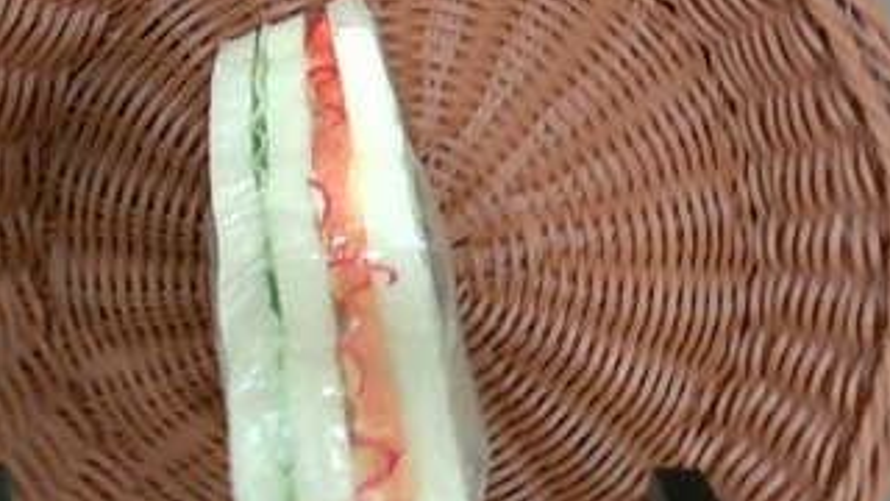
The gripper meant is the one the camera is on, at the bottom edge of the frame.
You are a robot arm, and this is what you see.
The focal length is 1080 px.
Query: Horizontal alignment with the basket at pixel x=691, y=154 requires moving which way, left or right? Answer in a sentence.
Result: Relative to the gripper, the basket is on the right.
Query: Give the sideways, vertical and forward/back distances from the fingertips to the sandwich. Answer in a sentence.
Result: The hand-frame displacement from the fingertips to the sandwich is 0.8 cm left, 0.4 cm up and 8.3 cm forward.
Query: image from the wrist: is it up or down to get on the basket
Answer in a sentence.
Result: To point right at the basket, the image-frame shift for the gripper is up.
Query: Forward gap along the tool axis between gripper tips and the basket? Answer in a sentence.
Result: Looking down the gripper's axis, the fingertips are behind the basket by 16.5 cm.
